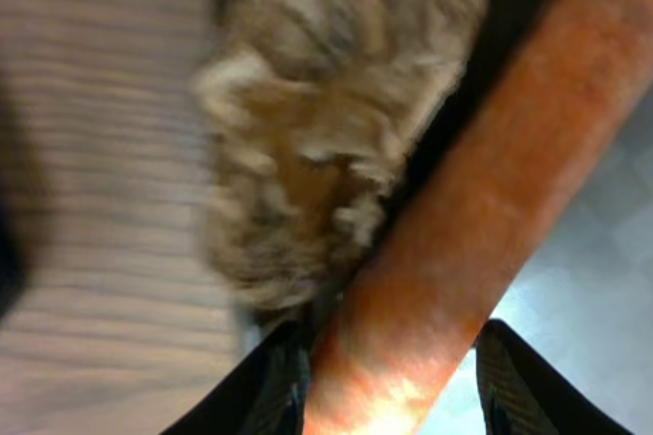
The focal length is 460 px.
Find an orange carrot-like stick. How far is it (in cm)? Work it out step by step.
Position in the image: (470, 228)
Opposite edges: (459, 139), (562, 209)
Size in pixels = sqrt((562 - 459)**2 + (209 - 139)**2) = 125 px
Physical size ~ 2.2 cm
Depth = focal length * physical size / size in pixels = 460 * 2.2 / 125 = 8.1 cm
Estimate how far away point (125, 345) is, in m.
0.122
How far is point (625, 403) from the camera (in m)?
0.121
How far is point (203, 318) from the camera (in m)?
0.118
